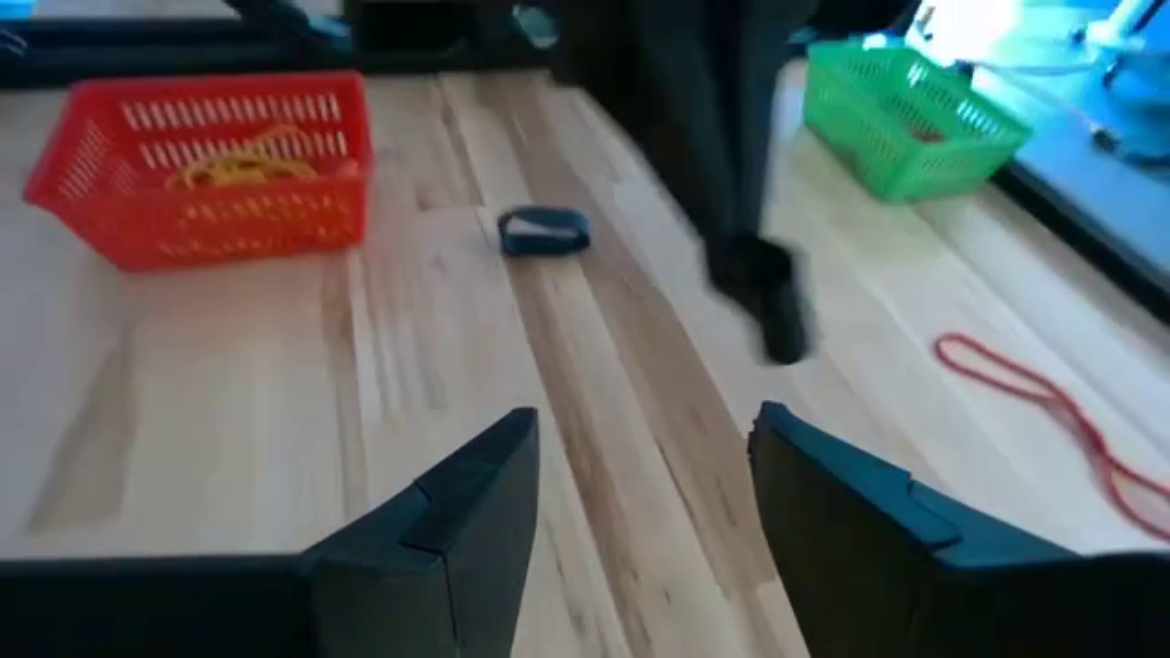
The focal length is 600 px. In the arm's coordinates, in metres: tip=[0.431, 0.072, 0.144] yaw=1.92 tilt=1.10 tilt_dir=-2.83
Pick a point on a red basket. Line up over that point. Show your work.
Red basket: at (143, 128)
Going straight down, the gripper lands at: (588, 653)
Error right in the image ≈ -0.271 m
Error up in the image ≈ 0.261 m
Image right, in the arm's axes = (cos(yaw), sin(yaw)) = (cos(1.92), sin(1.92)) = (-0.342, 0.940)
Image up, in the arm's axes = (-sin(yaw), cos(yaw)) = (-0.940, -0.342)
Move = error right × image right + error up × image up = -0.271 × (-0.342, 0.940) + 0.261 × (-0.940, -0.342) = (-0.153, -0.344) m
New position = tip + move = (0.431, 0.072) + (-0.153, -0.344) = (0.278, -0.272) m
Distance to move = √((-0.153)² + (-0.344)²) = 0.376 m
Lined up before moving (within 0.02 m)? 0.376 ≥ 0.02, so no
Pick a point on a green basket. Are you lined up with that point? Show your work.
Green basket: at (933, 152)
Going straight down, the gripper lands at: (588, 653)
Error right in the image ≈ 0.230 m
Error up in the image ≈ 0.305 m
Image right, in the arm's axes = (cos(yaw), sin(yaw)) = (cos(1.92), sin(1.92)) = (-0.342, 0.940)
Image up, in the arm's axes = (-sin(yaw), cos(yaw)) = (-0.940, -0.342)
Move = error right × image right + error up × image up = 0.230 × (-0.342, 0.940) + 0.305 × (-0.940, -0.342) = (-0.365, 0.112) m
New position = tip + move = (0.431, 0.072) + (-0.365, 0.112) = (0.066, 0.184) m
Distance to move = √((-0.365)² + 0.112²) = 0.382 m
Lined up (within 0.02 m)? 0.382 ≥ 0.02, so no
